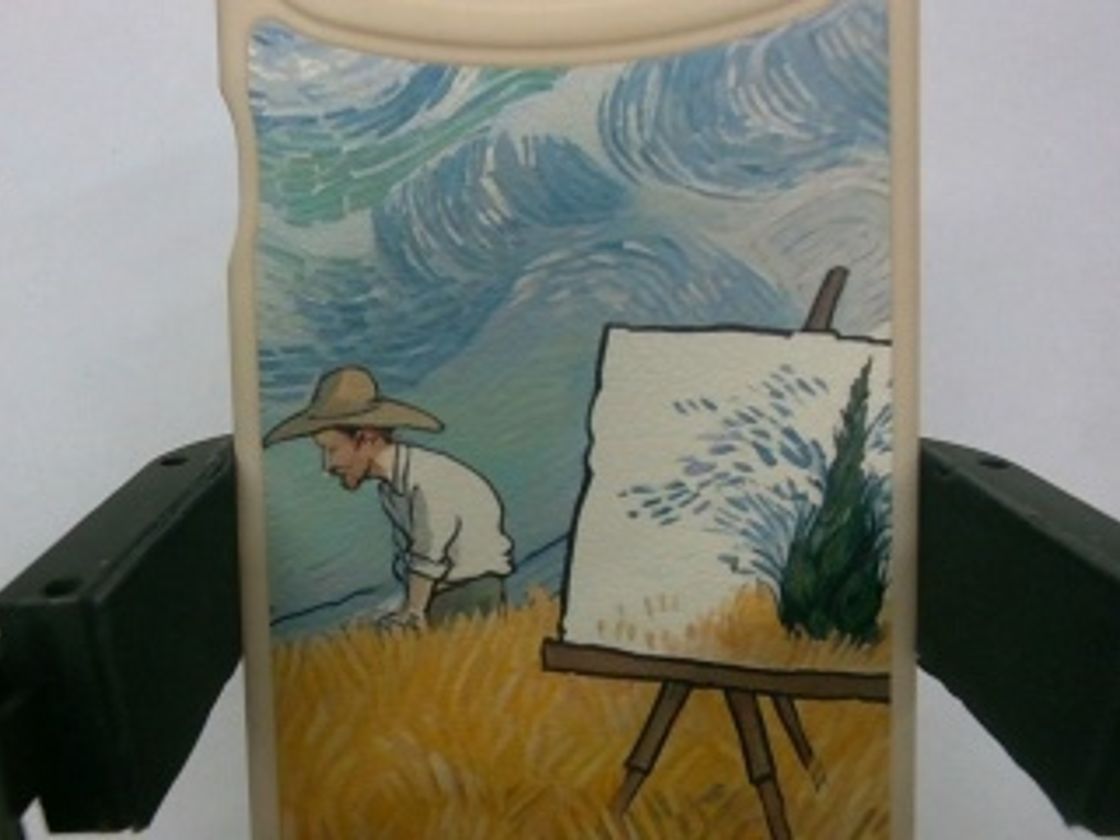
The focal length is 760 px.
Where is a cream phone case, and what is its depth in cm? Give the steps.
Pixel: (572, 274)
Endpoints: (239, 420), (915, 420)
Apparent span = 915 − 239 = 676 px
Physical span ≈ 7.2 cm
Distance from the camera = focal length × physical span ÷ apparent span = 760 × 7.2 ÷ 676 = 8.1 cm
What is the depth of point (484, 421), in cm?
7.9
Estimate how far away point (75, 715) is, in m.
0.06
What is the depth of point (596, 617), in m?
0.08
